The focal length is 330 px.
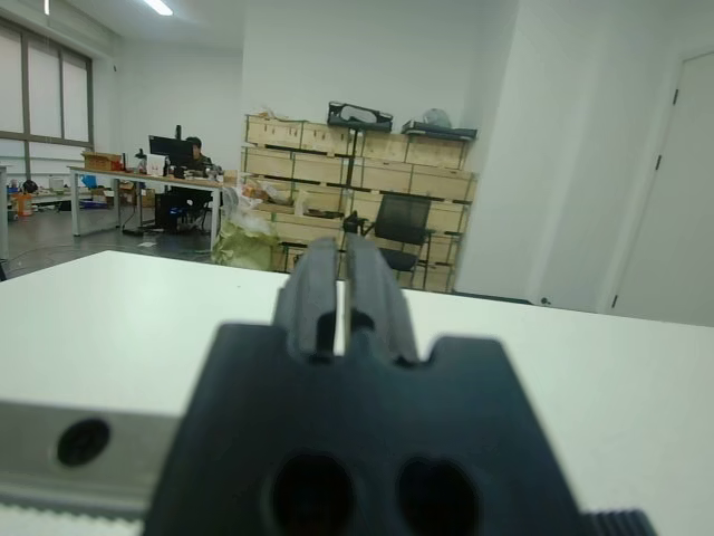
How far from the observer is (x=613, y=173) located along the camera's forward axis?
209.3 cm

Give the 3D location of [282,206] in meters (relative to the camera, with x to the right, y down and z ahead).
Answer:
(-0.402, -0.471, 2.433)

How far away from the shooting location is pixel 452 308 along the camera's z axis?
1.806ft

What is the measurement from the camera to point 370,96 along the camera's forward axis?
281.3 centimetres

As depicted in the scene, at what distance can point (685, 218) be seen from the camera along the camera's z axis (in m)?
1.74

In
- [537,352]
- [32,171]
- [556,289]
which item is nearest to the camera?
[537,352]

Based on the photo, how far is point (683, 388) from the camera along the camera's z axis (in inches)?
14.79

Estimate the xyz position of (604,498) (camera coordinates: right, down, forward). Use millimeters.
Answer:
(189, 162, 226)

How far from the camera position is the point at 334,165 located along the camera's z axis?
252.0 centimetres

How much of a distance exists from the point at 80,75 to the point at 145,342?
5.46 metres

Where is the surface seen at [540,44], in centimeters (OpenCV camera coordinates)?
(126.9, -140.8, 202.7)

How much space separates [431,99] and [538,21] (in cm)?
90.4

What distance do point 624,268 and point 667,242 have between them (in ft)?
1.10

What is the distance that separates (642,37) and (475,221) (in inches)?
56.56

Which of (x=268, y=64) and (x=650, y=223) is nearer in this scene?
(x=650, y=223)

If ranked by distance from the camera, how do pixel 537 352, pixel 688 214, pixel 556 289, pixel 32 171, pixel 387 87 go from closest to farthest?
pixel 537 352 < pixel 688 214 < pixel 556 289 < pixel 387 87 < pixel 32 171

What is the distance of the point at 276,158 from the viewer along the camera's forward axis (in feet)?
8.43

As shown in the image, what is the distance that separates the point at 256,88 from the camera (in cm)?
286.0

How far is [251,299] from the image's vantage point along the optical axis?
18.42 inches

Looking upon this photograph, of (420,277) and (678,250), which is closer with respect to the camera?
(678,250)

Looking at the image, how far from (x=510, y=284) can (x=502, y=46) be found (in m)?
1.61

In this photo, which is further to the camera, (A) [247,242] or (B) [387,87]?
(B) [387,87]

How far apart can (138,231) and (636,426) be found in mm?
3763
